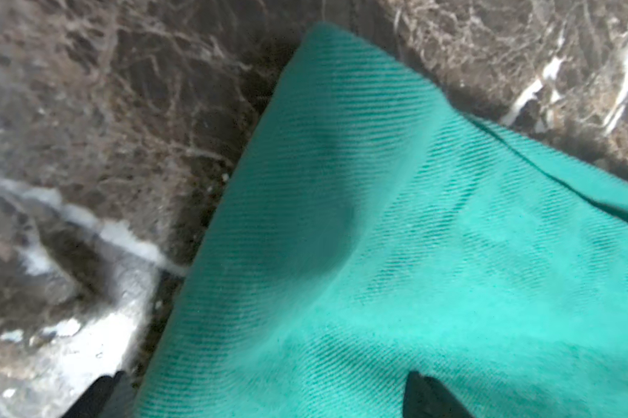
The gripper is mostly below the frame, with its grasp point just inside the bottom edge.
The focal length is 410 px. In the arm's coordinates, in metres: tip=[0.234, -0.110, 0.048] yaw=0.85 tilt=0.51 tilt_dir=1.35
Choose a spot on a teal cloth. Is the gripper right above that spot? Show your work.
Teal cloth: at (413, 241)
Going straight down, the gripper lands at: (239, 347)
Gap right in the picture ≈ 0.065 m
Gap up in the picture ≈ 0.015 m
Picture right, in the arm's axes = (cos(yaw), sin(yaw)) = (cos(0.85), sin(0.85)) = (0.660, 0.751)
Picture up, in the arm's axes = (-sin(yaw), cos(yaw)) = (-0.751, 0.660)
Move = gap right × picture right + gap up × picture up = 0.065 × (0.660, 0.751) + 0.015 × (-0.751, 0.660) = (0.032, 0.059) m
Target = tip + move = (0.234, -0.110) + (0.032, 0.059) = (0.266, -0.051) m
Distance to move = √(0.032² + 0.059²) = 0.067 m
Lined up (within 0.02 m)? 0.067 ≥ 0.02, so no
